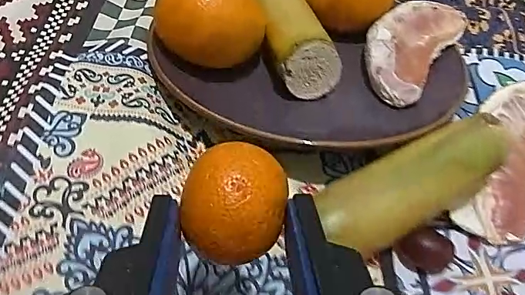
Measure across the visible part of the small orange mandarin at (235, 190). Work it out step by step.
Real span ≈ 3.2 cm
Endpoints: (223, 265), (243, 142)
Span in pixels = √((243 − 223)² + (265 − 142)²) = 125 px
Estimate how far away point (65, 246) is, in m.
0.177
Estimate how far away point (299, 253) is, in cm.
9.5
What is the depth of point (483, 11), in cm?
33.6
